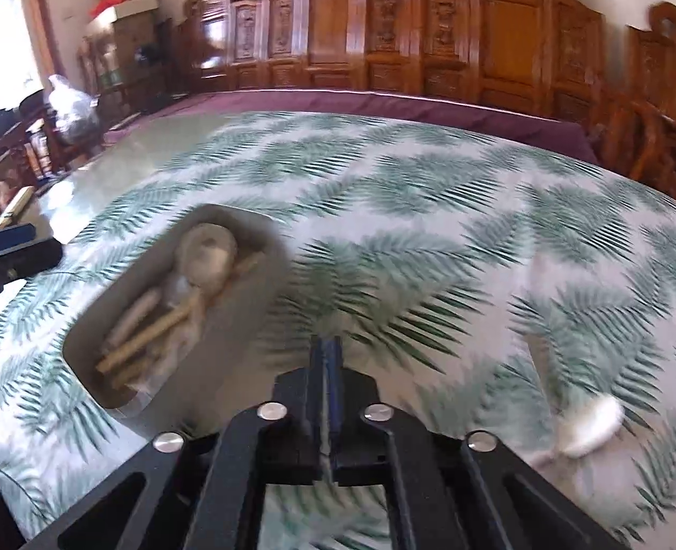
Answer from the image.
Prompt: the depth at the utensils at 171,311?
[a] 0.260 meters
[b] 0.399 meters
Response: [a] 0.260 meters

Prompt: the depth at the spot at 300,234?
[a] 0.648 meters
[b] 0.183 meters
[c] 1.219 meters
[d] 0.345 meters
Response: [d] 0.345 meters

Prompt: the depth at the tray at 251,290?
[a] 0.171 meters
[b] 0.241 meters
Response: [b] 0.241 meters

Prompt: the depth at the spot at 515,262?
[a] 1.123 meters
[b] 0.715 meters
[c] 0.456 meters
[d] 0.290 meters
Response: [d] 0.290 meters

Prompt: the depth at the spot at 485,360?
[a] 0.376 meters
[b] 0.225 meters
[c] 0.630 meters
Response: [b] 0.225 meters

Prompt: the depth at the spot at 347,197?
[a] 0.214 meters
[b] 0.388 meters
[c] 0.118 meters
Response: [b] 0.388 meters

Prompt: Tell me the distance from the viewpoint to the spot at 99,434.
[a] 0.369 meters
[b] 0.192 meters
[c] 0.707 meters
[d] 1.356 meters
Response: [b] 0.192 meters

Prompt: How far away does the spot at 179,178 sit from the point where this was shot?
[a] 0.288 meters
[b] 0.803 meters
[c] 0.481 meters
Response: [c] 0.481 meters

